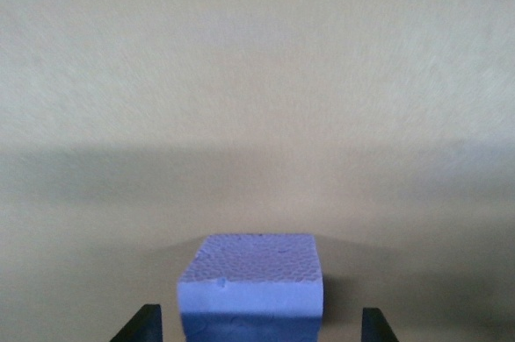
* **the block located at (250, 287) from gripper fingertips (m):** 0.045
